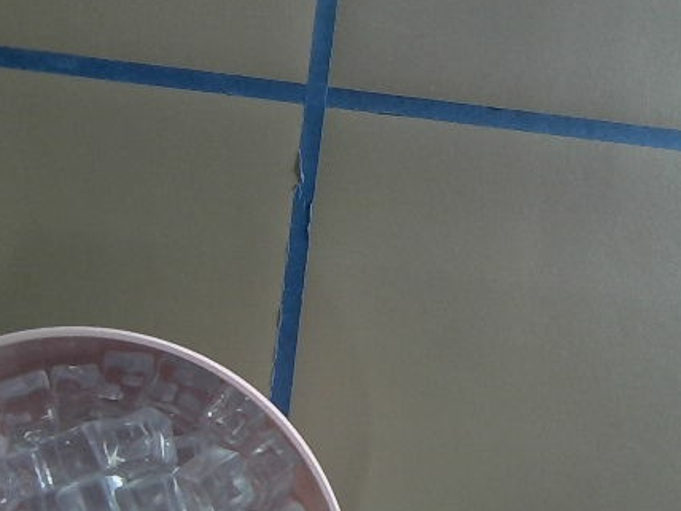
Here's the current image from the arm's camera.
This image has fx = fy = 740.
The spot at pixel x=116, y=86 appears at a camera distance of 14.7 inches.
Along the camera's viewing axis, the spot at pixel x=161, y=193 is 14.6 inches out.
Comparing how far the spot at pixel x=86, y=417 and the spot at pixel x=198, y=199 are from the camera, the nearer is the spot at pixel x=86, y=417.
